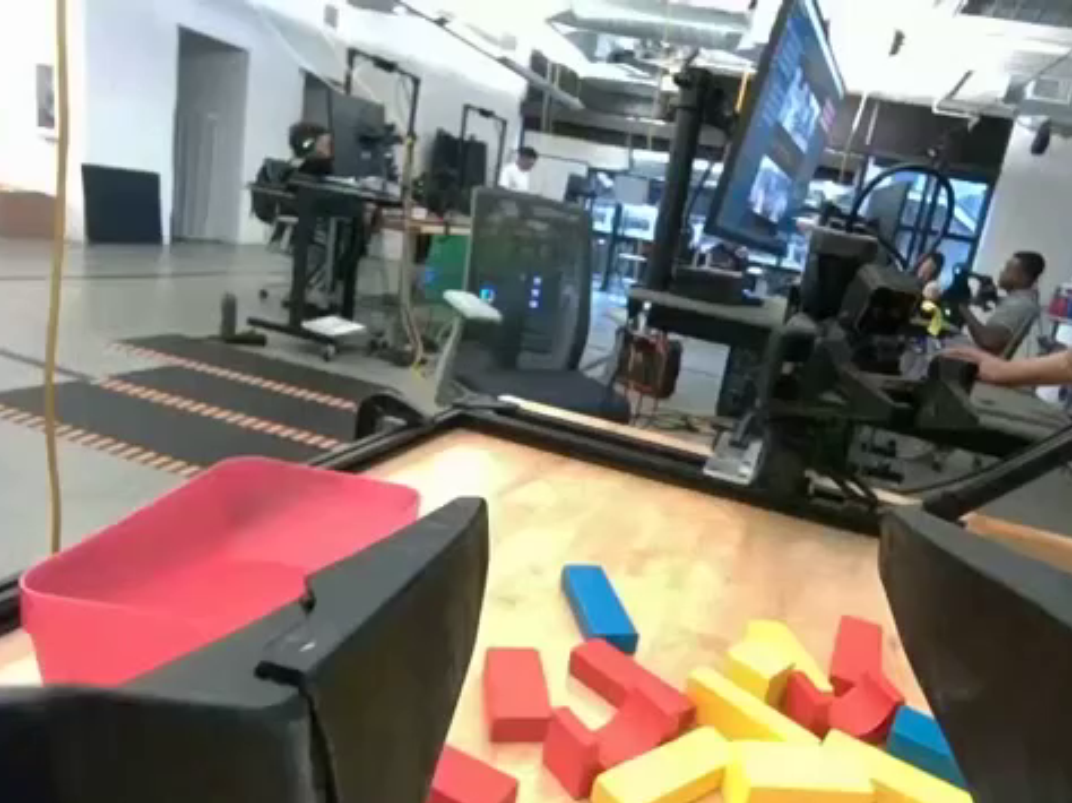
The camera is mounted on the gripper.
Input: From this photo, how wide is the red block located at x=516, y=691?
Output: ~1.2 in
